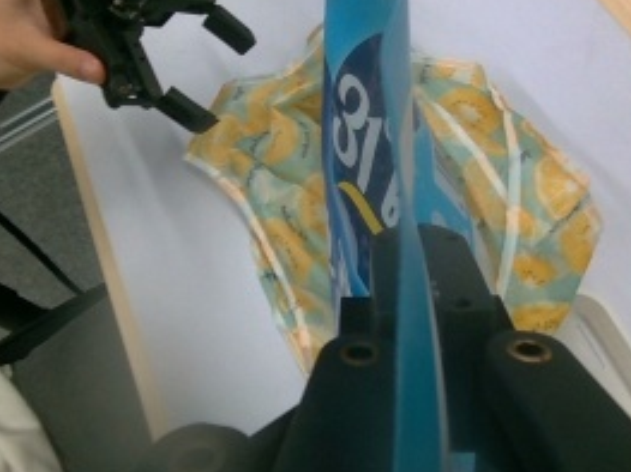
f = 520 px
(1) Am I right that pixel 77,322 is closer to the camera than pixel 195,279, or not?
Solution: No.
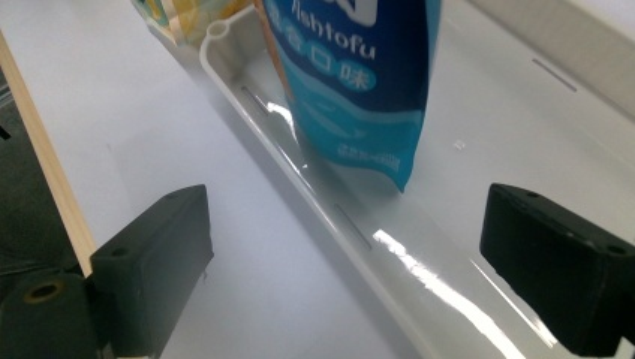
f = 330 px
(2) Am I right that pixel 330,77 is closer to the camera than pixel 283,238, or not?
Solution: Yes.
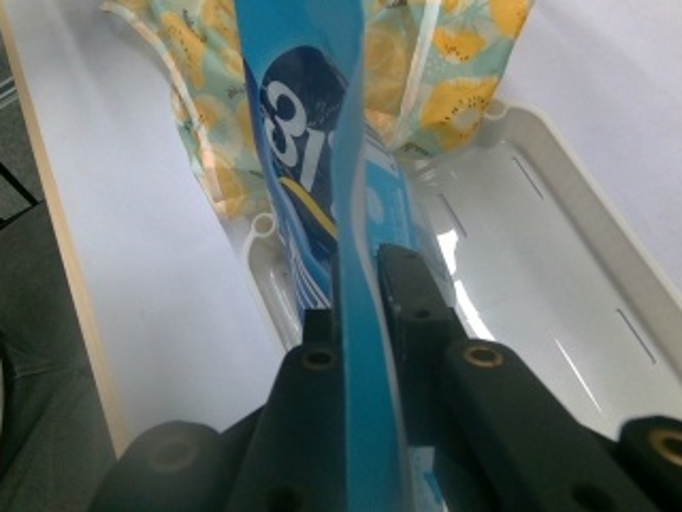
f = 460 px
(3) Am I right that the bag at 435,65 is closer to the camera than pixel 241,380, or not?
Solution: Yes.
